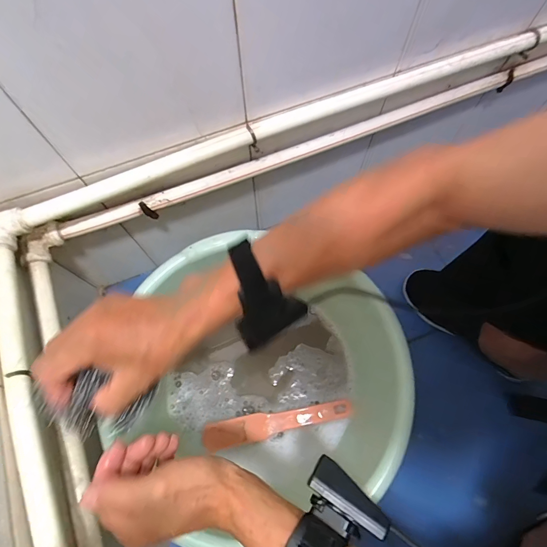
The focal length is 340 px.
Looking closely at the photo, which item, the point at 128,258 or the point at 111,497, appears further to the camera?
the point at 128,258

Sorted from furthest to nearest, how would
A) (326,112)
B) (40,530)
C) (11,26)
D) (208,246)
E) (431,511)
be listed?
(431,511), (208,246), (326,112), (40,530), (11,26)

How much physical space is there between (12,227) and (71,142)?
0.112m

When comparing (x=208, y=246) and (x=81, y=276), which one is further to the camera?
(x=81, y=276)

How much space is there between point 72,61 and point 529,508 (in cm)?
76.5

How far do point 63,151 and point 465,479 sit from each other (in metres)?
0.693

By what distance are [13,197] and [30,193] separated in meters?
0.016

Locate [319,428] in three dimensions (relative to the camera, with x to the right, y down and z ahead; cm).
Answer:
(7.1, 23.6, 52.1)

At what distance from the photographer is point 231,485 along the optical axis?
0.892 feet

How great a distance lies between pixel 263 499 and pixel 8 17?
0.398 metres

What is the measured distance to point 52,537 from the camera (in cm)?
27.8

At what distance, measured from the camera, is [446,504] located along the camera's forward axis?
51.7 cm

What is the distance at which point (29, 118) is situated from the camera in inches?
12.07

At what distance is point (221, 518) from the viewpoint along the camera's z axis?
10.36 inches

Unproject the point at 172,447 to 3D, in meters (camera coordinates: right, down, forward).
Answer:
(-0.100, 0.172, 0.338)

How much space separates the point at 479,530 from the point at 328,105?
62.9 centimetres

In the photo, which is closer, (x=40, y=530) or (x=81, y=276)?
(x=40, y=530)

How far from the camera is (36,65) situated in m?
0.269

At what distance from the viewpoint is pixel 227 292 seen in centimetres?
28.7

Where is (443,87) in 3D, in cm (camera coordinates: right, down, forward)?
(24.3, -26.5, 48.9)

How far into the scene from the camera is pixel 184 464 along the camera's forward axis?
0.270 metres

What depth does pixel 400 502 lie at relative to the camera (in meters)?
0.525

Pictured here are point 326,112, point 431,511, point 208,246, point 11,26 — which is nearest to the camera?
point 11,26
